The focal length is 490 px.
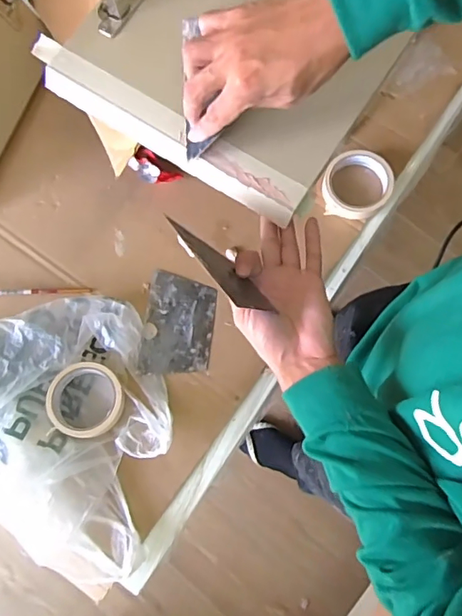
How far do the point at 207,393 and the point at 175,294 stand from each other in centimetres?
14.3

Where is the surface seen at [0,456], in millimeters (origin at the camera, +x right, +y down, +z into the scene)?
(-284, 183, 598)

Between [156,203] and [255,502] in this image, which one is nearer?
[156,203]

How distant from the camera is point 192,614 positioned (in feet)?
4.224

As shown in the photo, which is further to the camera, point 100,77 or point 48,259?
point 48,259

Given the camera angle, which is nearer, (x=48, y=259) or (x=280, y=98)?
(x=280, y=98)

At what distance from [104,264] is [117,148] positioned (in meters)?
0.161

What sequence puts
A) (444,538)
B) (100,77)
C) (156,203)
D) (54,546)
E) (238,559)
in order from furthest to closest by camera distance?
(238,559), (156,203), (54,546), (100,77), (444,538)

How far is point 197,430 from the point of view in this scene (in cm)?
64.7

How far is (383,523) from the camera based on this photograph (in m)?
0.375

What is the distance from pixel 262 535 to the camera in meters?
1.313

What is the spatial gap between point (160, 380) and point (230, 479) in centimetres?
77.5

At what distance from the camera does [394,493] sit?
0.383 metres

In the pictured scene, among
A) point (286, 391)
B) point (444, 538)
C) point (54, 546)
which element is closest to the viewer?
point (444, 538)

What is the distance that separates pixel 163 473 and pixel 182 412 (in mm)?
82

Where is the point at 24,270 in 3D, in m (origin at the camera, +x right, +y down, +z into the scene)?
(-0.295, -0.053, 0.695)

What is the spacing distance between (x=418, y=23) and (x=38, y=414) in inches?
23.21

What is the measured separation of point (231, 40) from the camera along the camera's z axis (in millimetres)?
388

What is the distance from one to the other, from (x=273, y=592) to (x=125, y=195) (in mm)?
1100

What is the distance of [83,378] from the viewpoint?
0.662 m

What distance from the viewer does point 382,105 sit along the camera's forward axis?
72.6 cm

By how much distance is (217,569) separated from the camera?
130.5cm

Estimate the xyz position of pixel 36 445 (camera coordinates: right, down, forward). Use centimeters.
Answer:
(-24.3, 17.2, 60.7)
